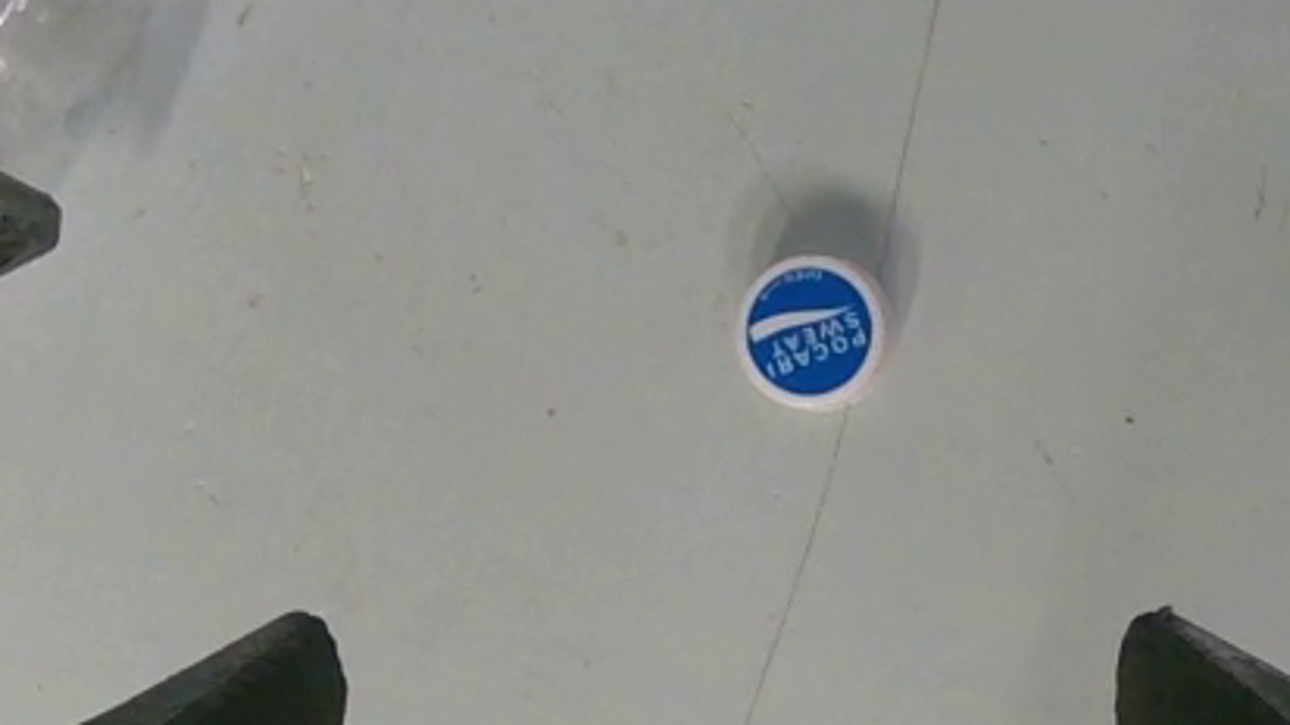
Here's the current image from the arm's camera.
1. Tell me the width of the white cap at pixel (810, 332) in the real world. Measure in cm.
roughly 2.5cm
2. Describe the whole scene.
A small round cap with a white rim and a blue top reading "POCARI SWEAT" sits on a scuffed grey surface with a thin line running across it. Dark gripper tips show at the bottom corners, and another dark tip pokes in at the left edge. Something clear and shiny is partly visible in the top left corner.
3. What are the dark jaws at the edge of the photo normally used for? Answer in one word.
Gripping
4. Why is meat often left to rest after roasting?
Resting lets the juices settle back through the meat, so less runs out when it is sliced.
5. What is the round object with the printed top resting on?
It is resting on a flat, light grey surface.
